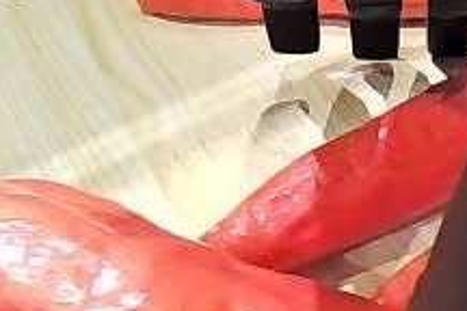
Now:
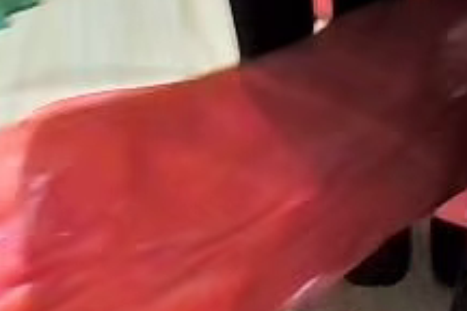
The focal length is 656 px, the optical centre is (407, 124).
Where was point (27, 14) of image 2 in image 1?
out of view
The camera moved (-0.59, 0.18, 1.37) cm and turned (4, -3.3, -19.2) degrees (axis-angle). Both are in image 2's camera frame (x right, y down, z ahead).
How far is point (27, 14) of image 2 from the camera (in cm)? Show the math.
Same point in image 1: out of view, so can't triangulate
Depth by eye ≈ 20.0 cm
